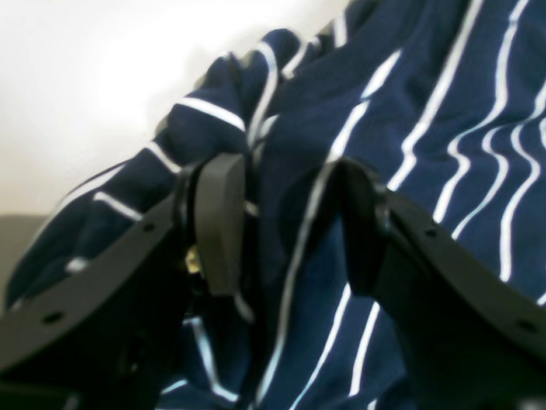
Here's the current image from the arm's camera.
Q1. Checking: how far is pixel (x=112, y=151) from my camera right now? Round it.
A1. 13 cm

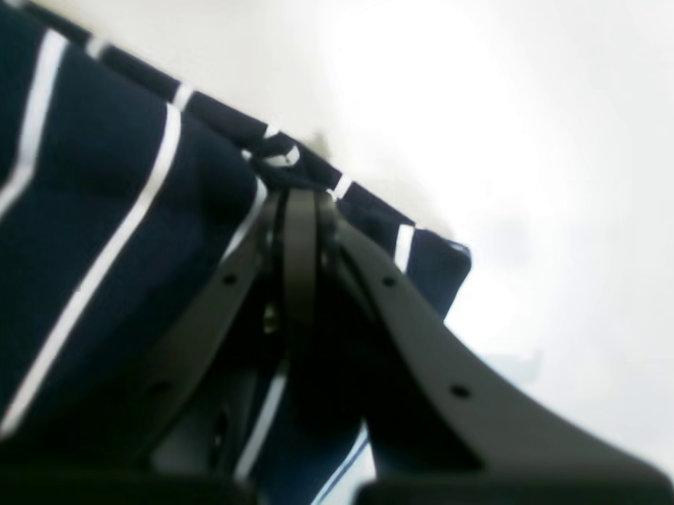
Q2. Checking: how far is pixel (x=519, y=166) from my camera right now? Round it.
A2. 12 cm

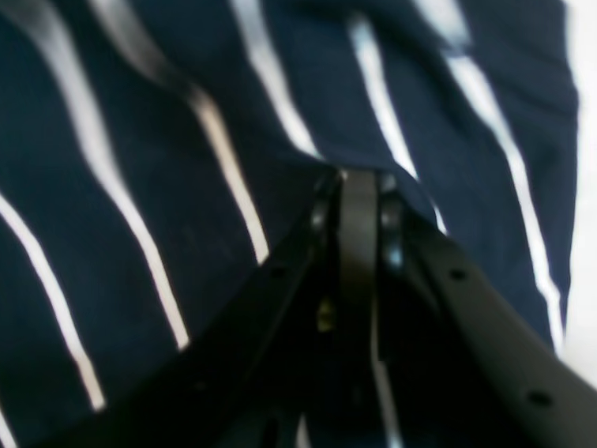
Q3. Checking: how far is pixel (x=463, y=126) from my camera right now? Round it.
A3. 12 cm

